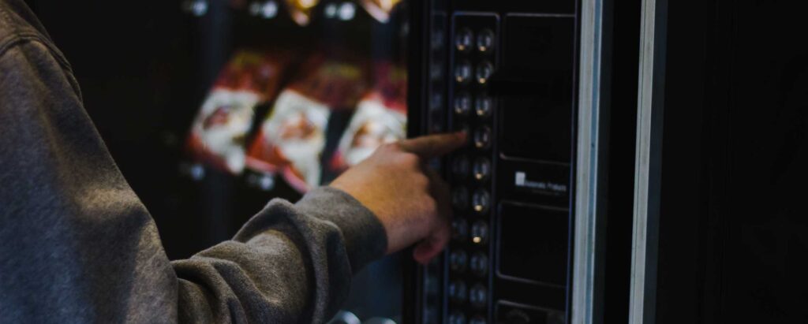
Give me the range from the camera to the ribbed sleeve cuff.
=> 5.3 ft
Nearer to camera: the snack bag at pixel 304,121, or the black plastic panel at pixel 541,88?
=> the black plastic panel
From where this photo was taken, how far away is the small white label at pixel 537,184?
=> 5.6 ft
